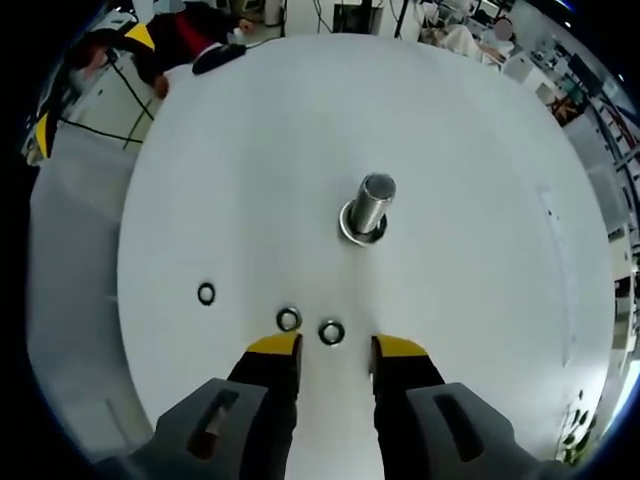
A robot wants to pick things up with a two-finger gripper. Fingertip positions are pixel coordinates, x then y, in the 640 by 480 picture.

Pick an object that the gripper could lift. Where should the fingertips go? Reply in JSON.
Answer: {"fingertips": [[338, 198], [396, 227]]}

